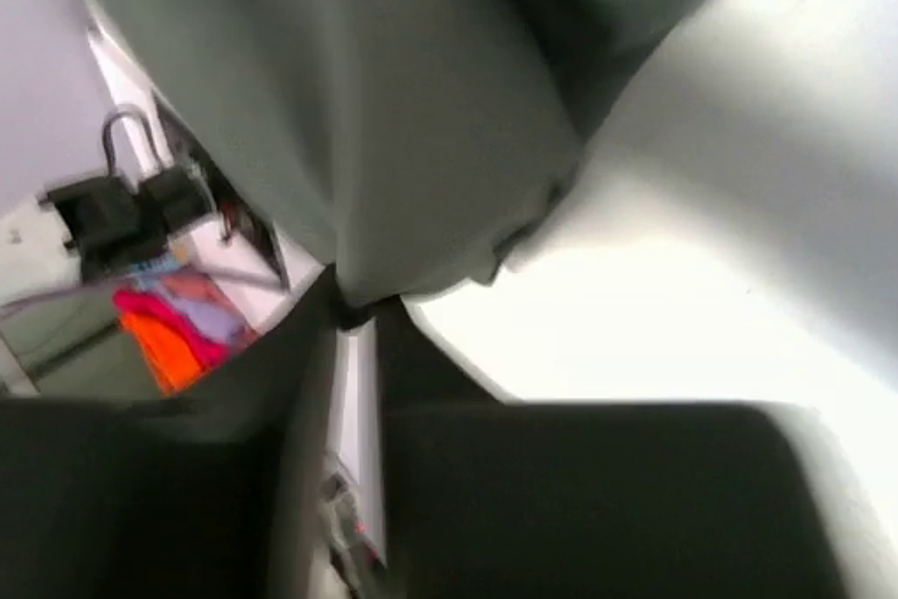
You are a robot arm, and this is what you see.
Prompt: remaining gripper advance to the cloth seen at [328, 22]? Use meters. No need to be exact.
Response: 0.04

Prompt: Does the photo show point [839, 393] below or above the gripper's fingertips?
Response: below

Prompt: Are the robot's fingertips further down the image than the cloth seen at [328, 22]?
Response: yes

